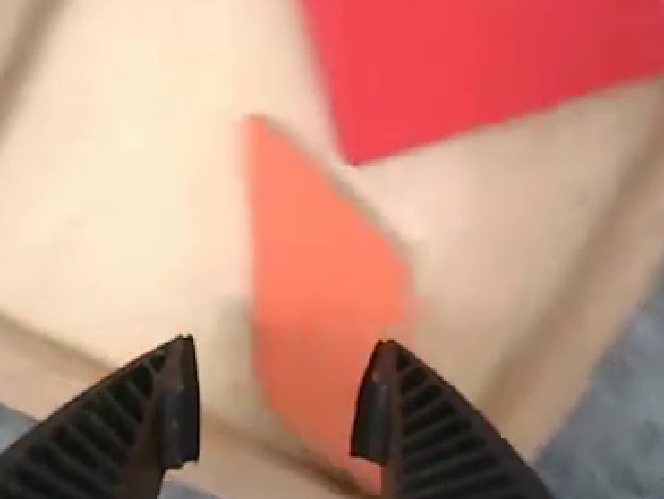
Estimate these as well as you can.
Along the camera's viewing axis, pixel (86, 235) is 132mm out.
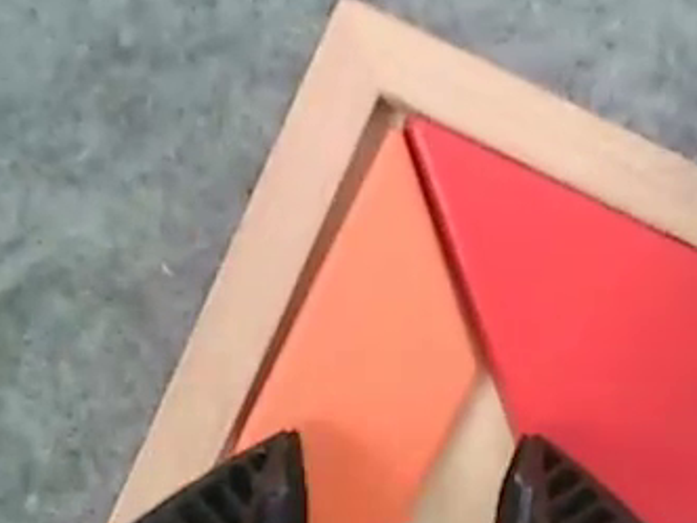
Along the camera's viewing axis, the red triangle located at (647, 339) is 134mm out.
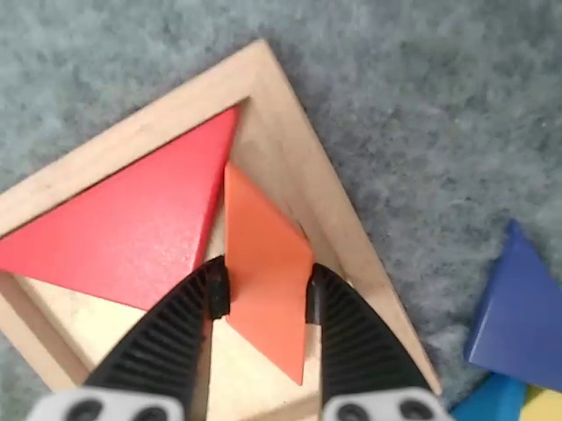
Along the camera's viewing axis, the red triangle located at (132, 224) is 118mm out.
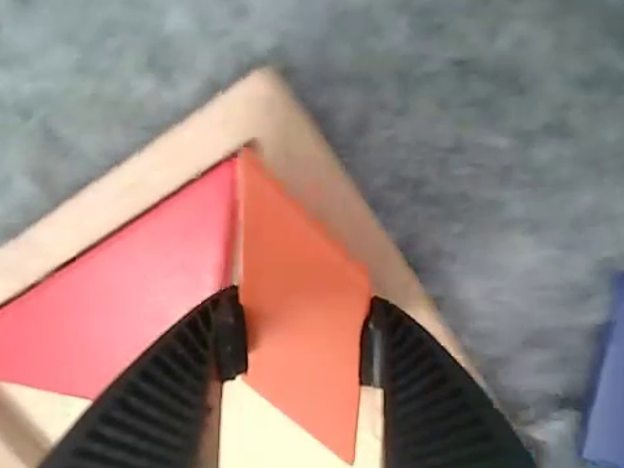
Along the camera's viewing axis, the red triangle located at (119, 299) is 138mm out.
